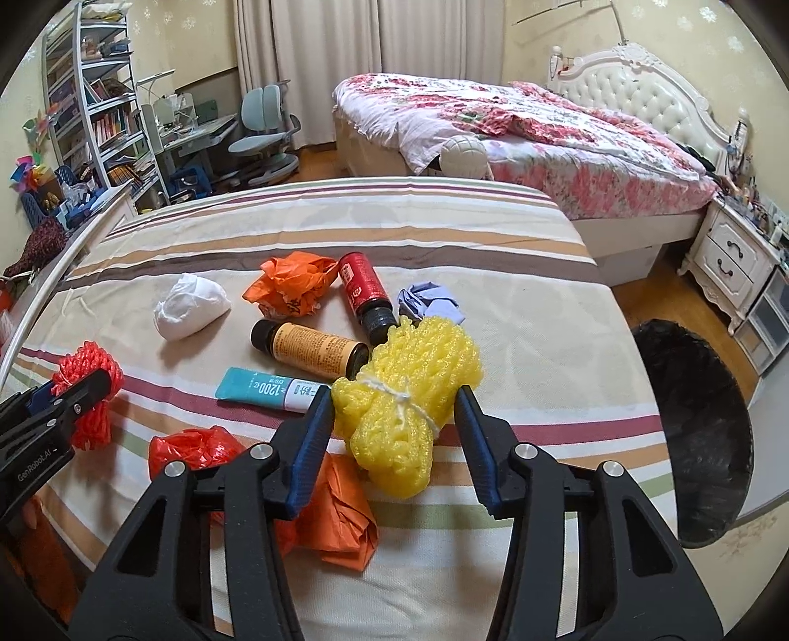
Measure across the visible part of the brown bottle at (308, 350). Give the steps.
True span ≈ 2.3 cm
Edge pixels: (303, 370), (314, 329)
Span in the image = sqrt((314 - 303)^2 + (370 - 329)^2) = 42 px
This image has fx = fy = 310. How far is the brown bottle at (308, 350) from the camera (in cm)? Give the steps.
Depth = focal length * true span / span in the image = 310 * 2.3 / 42 = 17.0 cm
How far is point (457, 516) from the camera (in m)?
0.114
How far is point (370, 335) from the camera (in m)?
0.171
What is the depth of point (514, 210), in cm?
30.1
